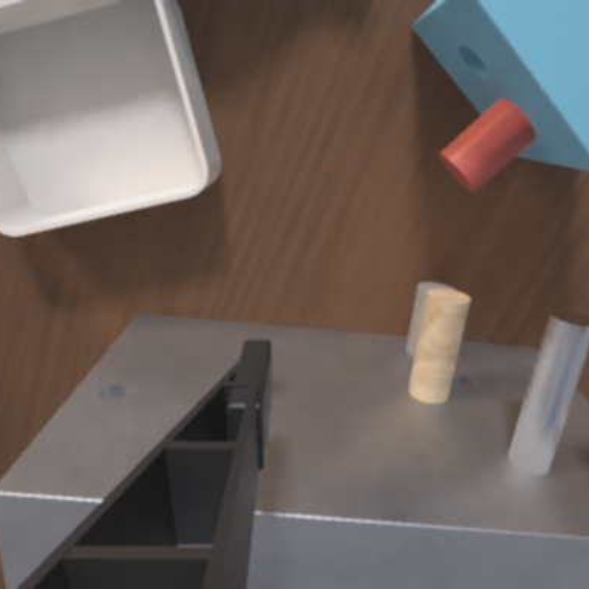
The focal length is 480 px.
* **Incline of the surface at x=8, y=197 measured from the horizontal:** 90 deg
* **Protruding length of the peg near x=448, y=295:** 4 centimeters
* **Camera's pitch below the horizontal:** 69 deg
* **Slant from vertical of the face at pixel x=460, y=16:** 0 deg
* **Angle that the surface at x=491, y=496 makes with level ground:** 90 deg
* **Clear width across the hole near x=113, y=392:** 1 centimeter
